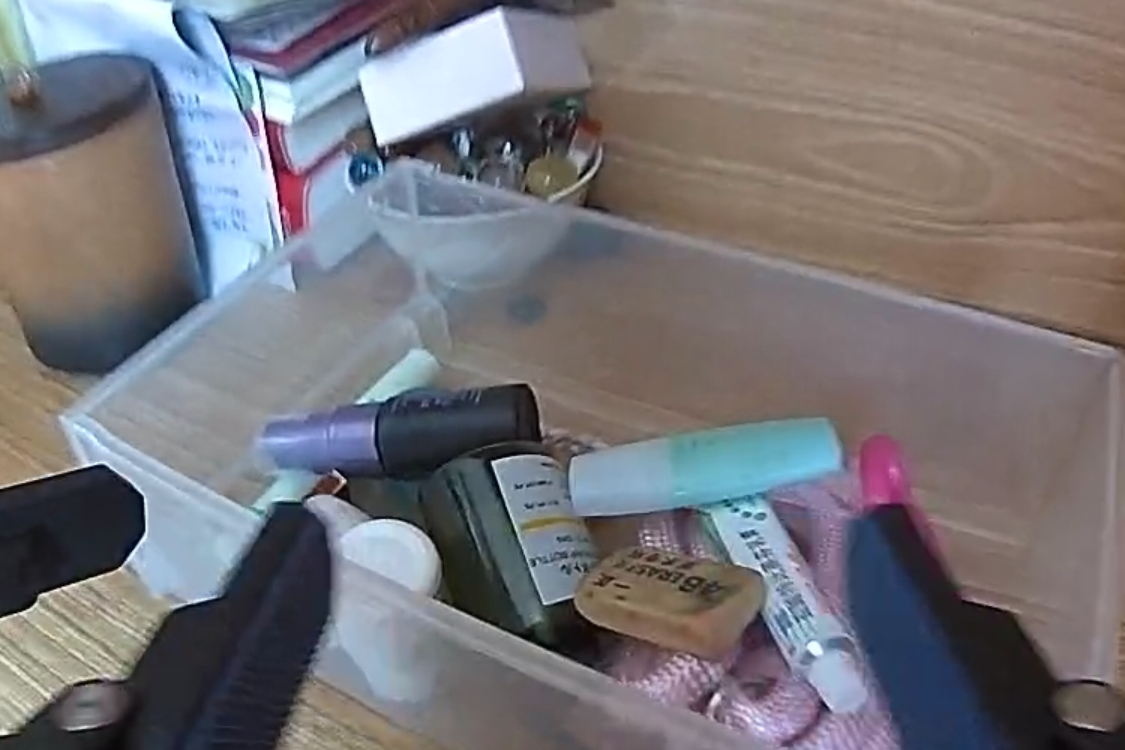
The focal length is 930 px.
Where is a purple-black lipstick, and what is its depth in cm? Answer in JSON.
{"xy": [401, 431], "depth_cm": 25.7}
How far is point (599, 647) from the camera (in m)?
0.216
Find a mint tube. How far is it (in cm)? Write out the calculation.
Location: (701, 465)
Edge pixels: (571, 487), (845, 448)
Apparent span = √((845 - 571)² + (487 - 448)²) = 277 px
True span ≈ 7.2 cm
Distance = focal length × true span / apparent span = 930 × 7.2 / 277 = 24.2 cm
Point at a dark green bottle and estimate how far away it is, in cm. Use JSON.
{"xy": [510, 533], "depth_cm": 22.4}
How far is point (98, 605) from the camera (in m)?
0.256
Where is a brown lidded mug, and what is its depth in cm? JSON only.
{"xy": [75, 212], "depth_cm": 30.7}
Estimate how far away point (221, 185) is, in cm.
38.2
